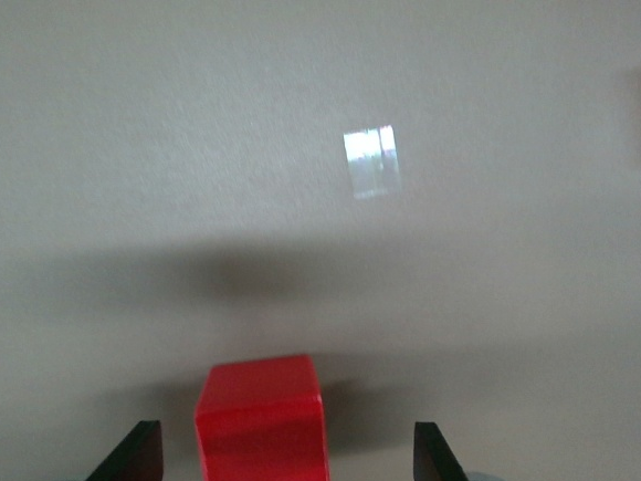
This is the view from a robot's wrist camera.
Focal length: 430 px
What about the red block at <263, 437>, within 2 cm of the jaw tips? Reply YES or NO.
YES.
